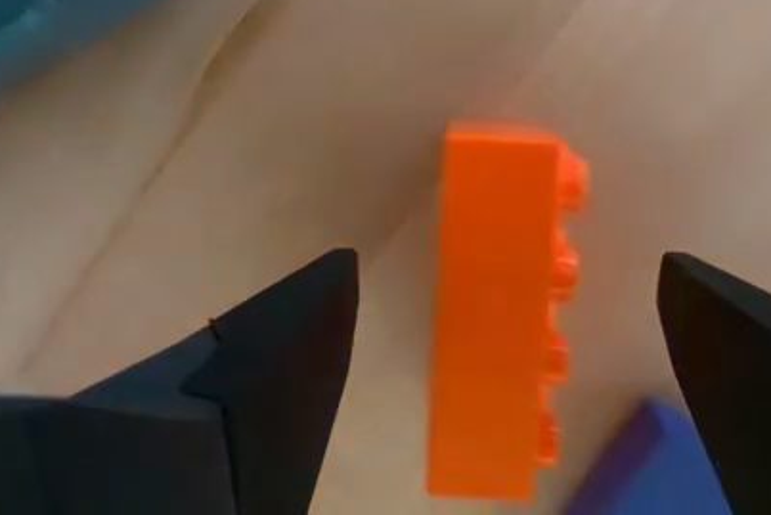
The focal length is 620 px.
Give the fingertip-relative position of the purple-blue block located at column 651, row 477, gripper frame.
right: 0.034 m; down: 0.054 m; forward: 0.009 m

